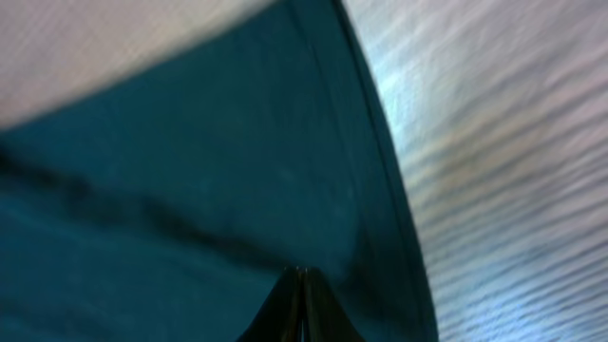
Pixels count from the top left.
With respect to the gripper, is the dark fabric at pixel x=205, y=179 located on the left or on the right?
left
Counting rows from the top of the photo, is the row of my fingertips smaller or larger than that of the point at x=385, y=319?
smaller
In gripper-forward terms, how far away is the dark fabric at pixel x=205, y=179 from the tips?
4.0in
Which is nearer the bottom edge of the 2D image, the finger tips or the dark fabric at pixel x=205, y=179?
the finger tips
